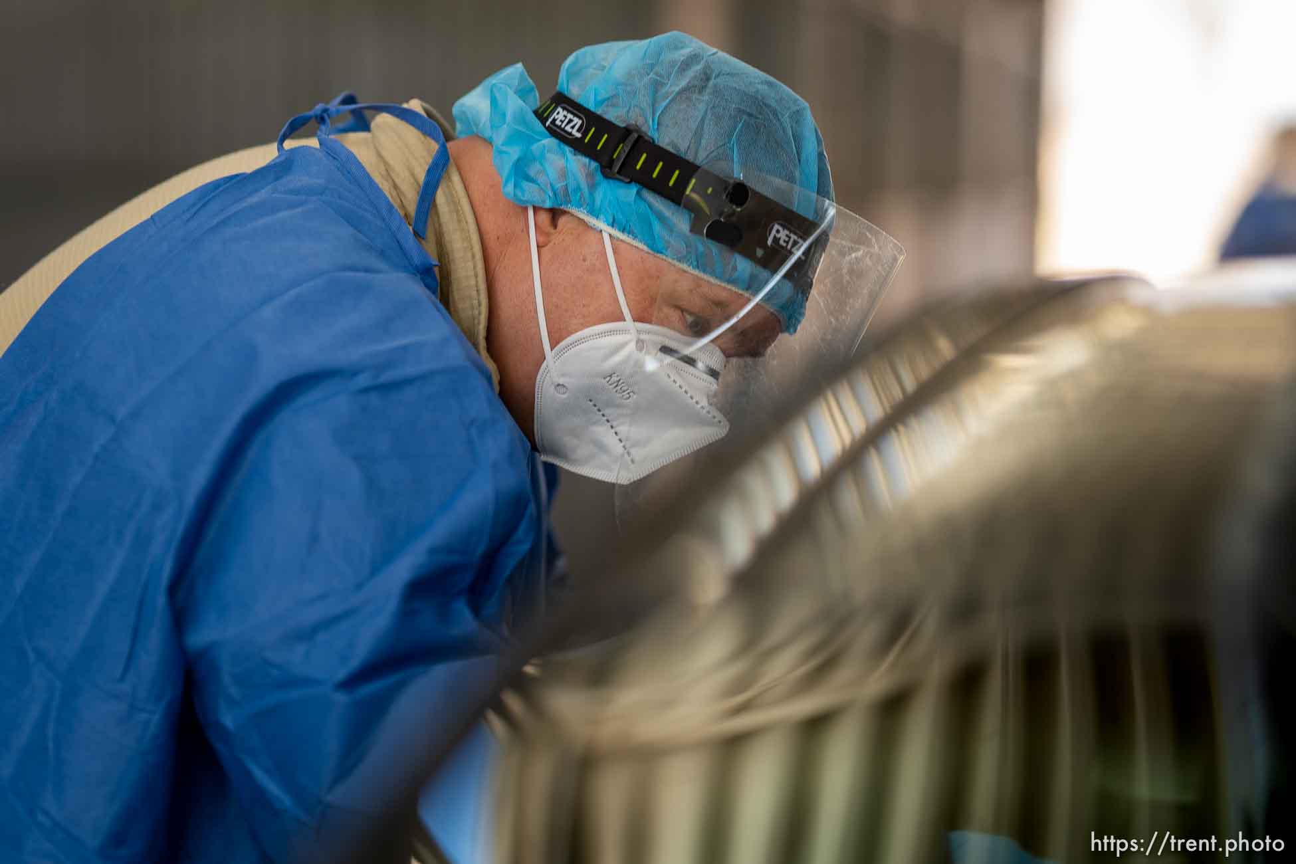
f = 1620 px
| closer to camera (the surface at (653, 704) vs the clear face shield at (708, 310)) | The surface at (653, 704) |
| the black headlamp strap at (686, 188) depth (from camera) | 0.87 m |
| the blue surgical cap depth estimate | 0.88 m |
